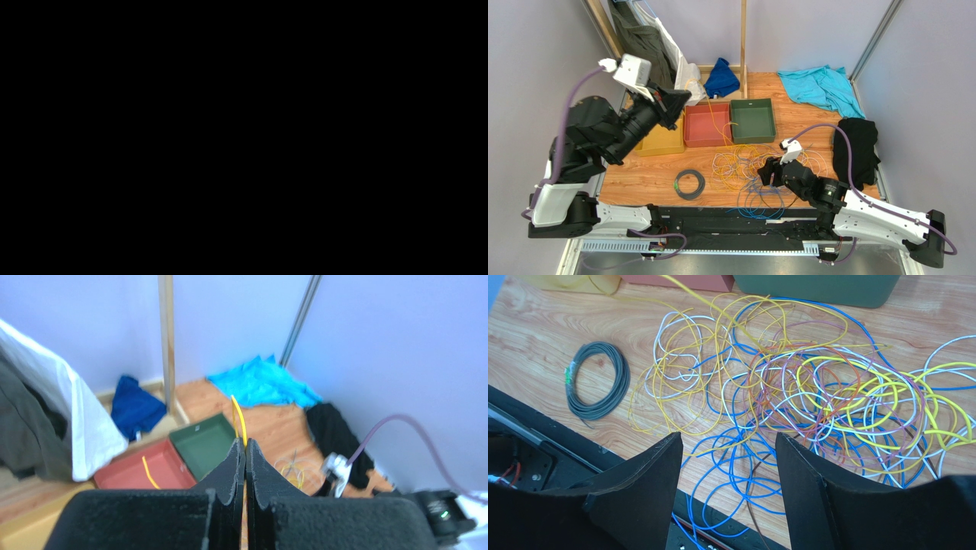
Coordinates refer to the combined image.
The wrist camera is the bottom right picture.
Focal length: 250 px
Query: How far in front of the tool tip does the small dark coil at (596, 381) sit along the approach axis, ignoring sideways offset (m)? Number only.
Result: 0.199
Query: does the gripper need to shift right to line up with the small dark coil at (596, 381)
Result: no
